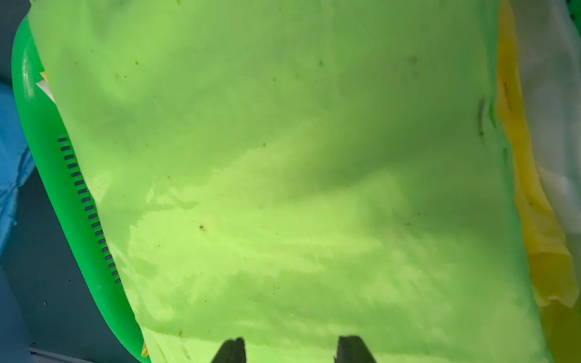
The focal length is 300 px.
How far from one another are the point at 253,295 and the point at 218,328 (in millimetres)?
32

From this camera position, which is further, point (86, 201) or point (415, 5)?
point (86, 201)

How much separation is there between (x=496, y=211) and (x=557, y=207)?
0.060 m

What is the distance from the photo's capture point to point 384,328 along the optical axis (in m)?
0.121

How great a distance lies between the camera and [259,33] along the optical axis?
122 millimetres

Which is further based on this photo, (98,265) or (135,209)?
(98,265)

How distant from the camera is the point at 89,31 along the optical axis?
6.46 inches

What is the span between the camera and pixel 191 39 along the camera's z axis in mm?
135

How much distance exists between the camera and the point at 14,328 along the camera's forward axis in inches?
24.85

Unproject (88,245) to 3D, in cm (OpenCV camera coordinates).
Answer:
(-17.3, 5.2, 25.4)

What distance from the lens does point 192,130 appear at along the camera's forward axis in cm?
14.2

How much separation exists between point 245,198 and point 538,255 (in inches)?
5.23

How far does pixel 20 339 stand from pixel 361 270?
0.859 meters

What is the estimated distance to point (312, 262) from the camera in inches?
5.28

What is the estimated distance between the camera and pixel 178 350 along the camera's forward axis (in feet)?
0.576

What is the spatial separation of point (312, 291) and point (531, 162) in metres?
0.112

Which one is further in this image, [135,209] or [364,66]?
[135,209]

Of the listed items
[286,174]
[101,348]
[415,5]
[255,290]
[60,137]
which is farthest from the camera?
[101,348]

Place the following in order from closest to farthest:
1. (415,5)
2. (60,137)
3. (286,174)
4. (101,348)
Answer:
(415,5) → (286,174) → (60,137) → (101,348)

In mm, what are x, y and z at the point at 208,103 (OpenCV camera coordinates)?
(-37, -32, 136)

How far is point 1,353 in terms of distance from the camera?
0.612 metres

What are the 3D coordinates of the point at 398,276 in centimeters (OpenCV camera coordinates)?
(4.2, 3.5, 11.8)

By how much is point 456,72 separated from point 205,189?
111 mm
